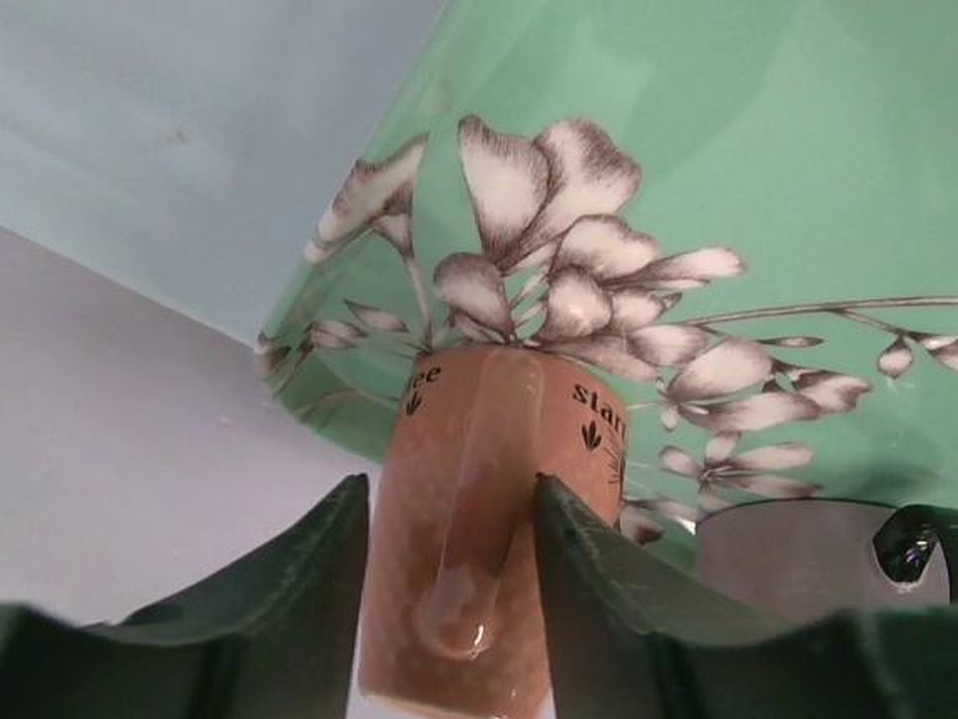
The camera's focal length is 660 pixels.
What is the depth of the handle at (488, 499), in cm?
15.2
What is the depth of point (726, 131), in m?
0.105
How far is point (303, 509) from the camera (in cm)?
27.3
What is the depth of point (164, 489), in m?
0.249
